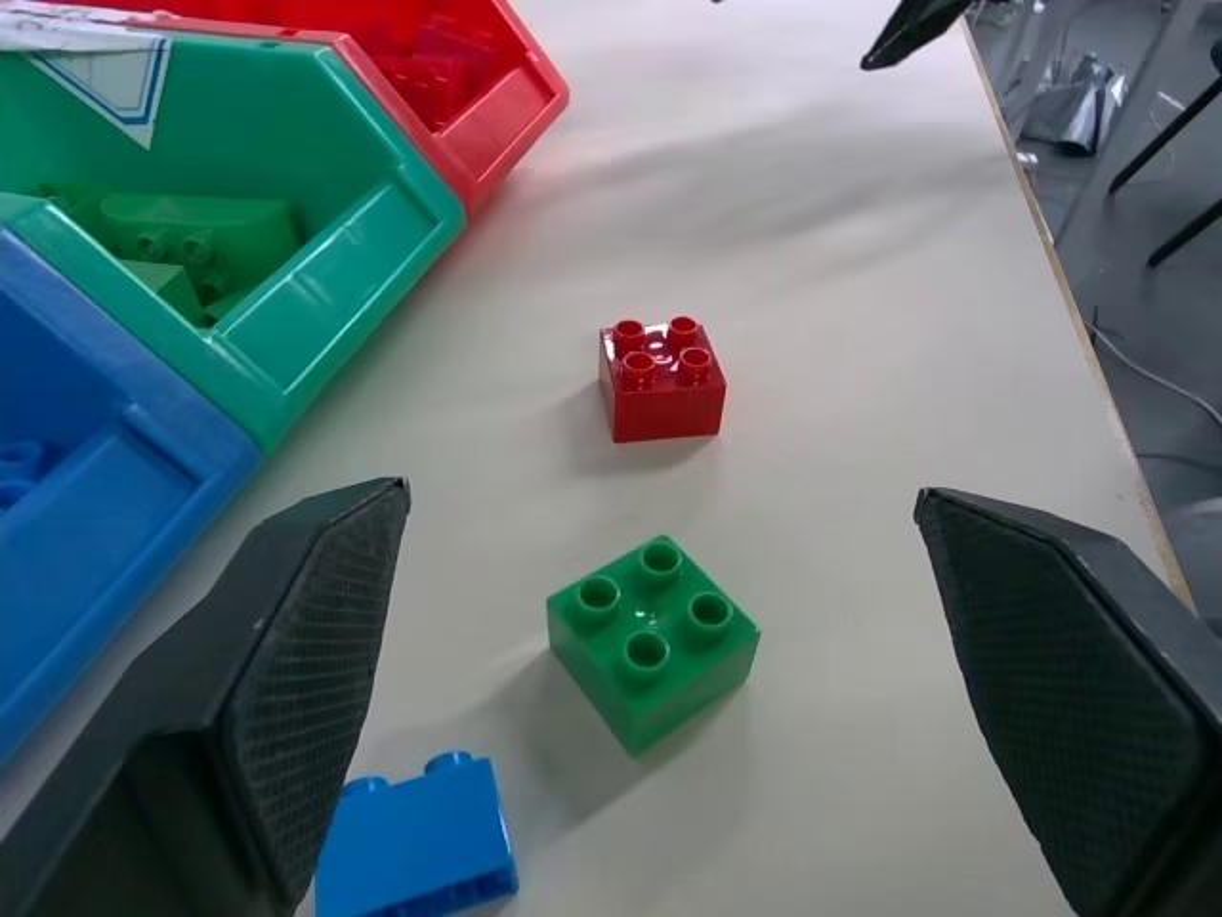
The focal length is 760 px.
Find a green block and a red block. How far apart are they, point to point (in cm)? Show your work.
Green block: pixel (653, 639), depth ≈ 14.5 cm
Red block: pixel (661, 377), depth ≈ 21.2 cm
Offset in the image plane ≈ 5.8 cm
Depth offset = 21.2 - 14.5 = 6.7 cm
Distance = √(offset in the image plane² + depth offset²) = √(5.8² + 6.7²) = 8.9 cm
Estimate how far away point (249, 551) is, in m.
0.074
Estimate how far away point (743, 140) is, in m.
0.361
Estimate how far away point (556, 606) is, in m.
0.153
